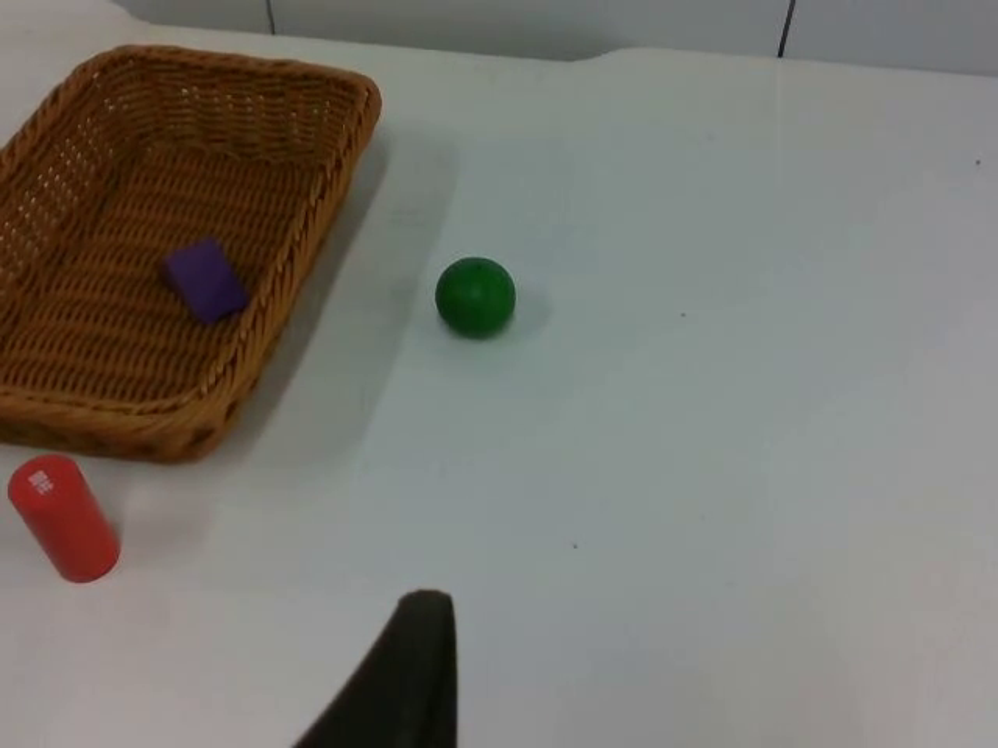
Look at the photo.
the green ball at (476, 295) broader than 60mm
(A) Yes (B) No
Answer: (B)
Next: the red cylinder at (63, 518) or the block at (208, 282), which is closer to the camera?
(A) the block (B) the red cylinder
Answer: (B)
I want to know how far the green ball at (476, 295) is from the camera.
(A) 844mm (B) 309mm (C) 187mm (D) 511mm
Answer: (D)
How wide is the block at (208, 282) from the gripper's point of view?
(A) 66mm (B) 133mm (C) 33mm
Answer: (C)
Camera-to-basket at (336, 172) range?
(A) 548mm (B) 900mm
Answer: (A)
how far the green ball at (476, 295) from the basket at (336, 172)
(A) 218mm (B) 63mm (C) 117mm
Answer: (C)
